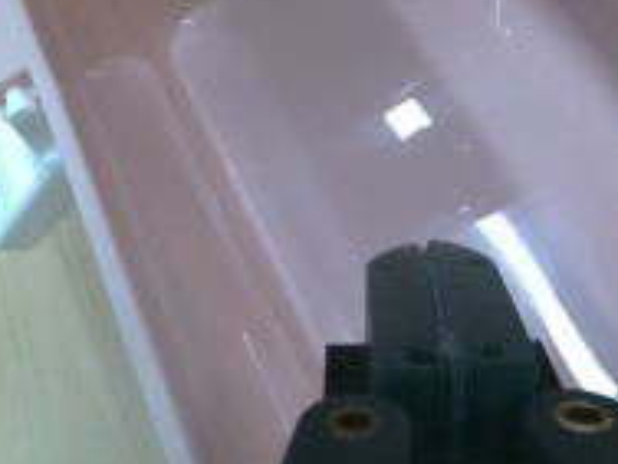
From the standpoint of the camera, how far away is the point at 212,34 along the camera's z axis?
0.266 m

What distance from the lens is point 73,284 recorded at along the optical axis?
246mm

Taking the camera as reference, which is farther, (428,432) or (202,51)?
(202,51)

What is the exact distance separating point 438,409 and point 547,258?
0.140m

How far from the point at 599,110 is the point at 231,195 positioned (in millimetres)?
121

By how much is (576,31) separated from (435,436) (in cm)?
19.2

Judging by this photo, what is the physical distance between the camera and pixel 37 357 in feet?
0.784

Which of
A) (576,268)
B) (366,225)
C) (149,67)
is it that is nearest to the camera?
(576,268)

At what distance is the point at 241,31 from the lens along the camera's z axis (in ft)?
0.867

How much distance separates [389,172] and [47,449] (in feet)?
0.452

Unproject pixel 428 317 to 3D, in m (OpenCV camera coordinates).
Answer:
(0.015, 0.011, 0.089)

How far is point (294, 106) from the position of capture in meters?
0.247

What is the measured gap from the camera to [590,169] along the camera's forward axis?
21.4 cm

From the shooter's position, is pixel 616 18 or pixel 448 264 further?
pixel 616 18

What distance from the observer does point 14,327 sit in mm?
246

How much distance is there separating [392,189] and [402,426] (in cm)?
16.1

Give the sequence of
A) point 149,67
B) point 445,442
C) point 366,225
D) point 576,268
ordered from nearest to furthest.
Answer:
1. point 445,442
2. point 576,268
3. point 366,225
4. point 149,67

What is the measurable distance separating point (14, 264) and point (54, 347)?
3.6 centimetres

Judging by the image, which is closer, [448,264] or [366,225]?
[448,264]

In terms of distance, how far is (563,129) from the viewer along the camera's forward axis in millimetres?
221

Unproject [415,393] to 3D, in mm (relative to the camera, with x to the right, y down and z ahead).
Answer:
(12, 18, 80)

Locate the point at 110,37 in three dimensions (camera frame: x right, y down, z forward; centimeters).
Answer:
(-6.5, -6.4, 24.3)

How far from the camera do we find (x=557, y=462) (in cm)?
6.3
